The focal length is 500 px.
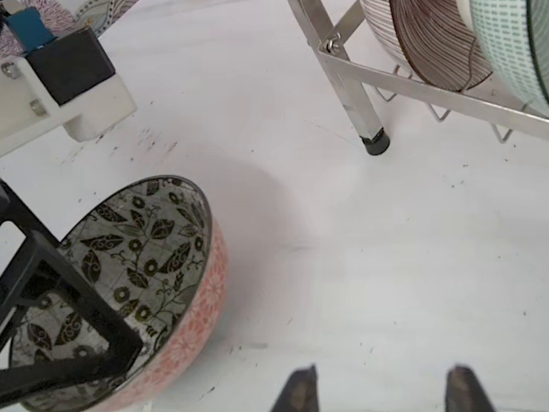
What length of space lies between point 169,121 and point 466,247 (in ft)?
0.937

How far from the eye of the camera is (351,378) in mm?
251

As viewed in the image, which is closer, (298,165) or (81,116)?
(81,116)

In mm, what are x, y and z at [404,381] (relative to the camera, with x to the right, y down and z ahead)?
(61, 74, 236)

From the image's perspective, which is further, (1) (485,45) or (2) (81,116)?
(2) (81,116)

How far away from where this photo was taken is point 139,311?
0.324 metres

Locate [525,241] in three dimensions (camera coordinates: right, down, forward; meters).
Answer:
(0.124, 0.017, 0.232)

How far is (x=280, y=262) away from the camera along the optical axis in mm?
309

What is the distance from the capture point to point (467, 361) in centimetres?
22.4

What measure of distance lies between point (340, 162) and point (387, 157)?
0.033m

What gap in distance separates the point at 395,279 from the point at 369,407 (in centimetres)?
5.7

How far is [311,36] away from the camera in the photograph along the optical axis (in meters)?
0.249

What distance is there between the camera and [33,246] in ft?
0.723

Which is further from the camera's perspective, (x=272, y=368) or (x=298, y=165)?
(x=298, y=165)

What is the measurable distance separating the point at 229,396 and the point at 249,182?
0.422 feet

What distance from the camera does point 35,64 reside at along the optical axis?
0.239m

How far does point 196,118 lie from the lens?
0.431m

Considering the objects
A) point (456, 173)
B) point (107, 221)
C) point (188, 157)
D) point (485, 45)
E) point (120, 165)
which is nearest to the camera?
point (485, 45)

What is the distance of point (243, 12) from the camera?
1.598ft

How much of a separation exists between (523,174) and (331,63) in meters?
0.117

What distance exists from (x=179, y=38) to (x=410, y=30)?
362 millimetres

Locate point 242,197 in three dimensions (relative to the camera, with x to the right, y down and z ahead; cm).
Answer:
(-1.9, -0.7, 35.4)

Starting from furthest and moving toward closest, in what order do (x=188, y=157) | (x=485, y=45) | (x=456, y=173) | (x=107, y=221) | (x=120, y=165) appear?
(x=120, y=165) > (x=188, y=157) > (x=107, y=221) > (x=456, y=173) > (x=485, y=45)
